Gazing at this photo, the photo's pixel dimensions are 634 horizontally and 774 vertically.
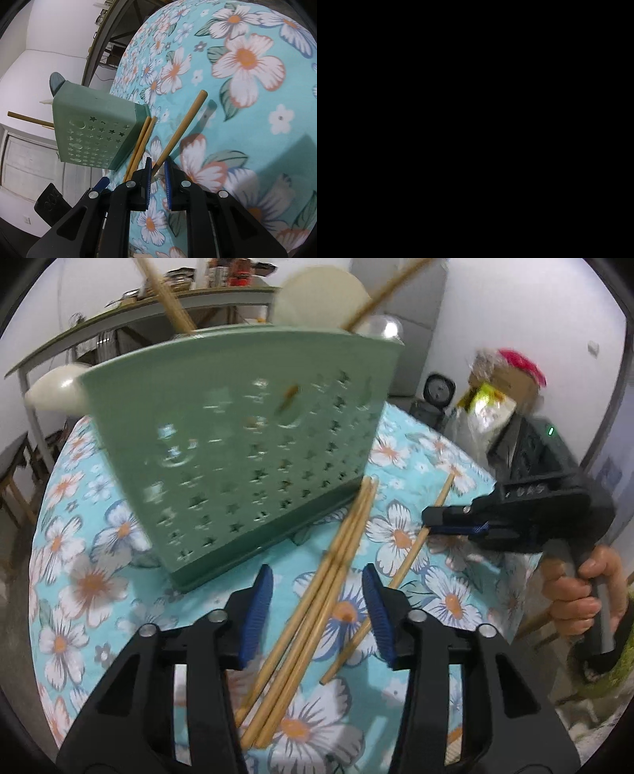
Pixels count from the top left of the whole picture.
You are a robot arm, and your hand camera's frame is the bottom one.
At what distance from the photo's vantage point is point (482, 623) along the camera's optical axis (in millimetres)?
145

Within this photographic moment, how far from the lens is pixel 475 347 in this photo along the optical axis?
54.72 inches

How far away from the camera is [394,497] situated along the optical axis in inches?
8.99

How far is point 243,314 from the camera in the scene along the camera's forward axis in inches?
52.75

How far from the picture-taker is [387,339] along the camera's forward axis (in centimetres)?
12.2

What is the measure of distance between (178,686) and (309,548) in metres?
0.132

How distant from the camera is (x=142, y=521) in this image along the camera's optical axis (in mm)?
94

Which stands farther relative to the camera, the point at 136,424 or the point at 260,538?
the point at 260,538

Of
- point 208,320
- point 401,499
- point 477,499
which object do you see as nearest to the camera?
point 477,499

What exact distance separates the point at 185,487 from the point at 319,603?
0.103m

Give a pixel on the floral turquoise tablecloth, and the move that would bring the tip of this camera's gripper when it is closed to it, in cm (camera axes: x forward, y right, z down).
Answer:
[119,536], offset (2.0, -16.5, -1.3)

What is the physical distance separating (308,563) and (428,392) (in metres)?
1.872

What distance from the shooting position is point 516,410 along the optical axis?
1.110m

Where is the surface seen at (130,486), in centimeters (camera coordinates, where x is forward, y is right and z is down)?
(8.0, -7.9, -1.0)

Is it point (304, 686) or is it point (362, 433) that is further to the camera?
point (362, 433)

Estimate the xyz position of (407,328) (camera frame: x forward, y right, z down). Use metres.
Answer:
(1.497, 0.737, -1.501)

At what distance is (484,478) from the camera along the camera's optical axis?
29.0 cm

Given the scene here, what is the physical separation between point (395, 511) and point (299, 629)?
0.445ft
